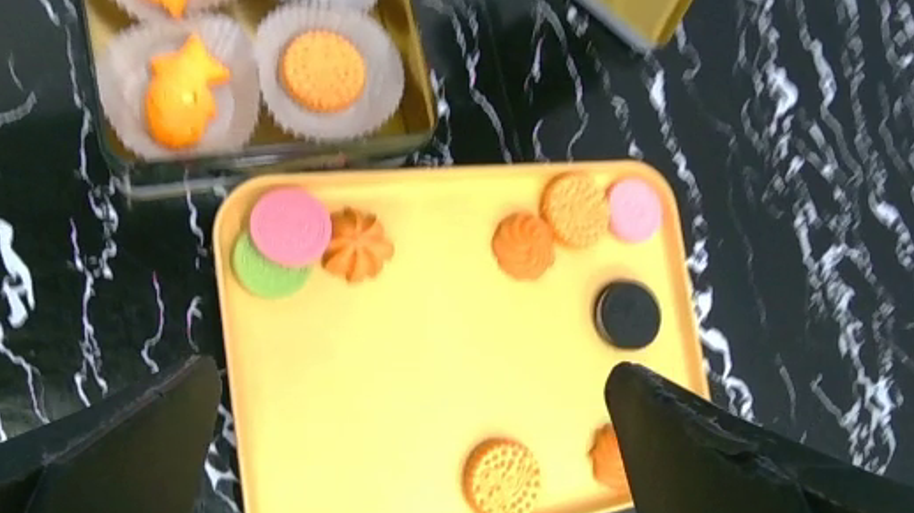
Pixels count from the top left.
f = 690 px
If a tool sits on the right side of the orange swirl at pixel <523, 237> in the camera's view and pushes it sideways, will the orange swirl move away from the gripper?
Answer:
No
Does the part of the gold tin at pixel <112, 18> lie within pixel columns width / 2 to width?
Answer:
No
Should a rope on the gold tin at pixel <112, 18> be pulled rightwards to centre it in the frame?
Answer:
Yes
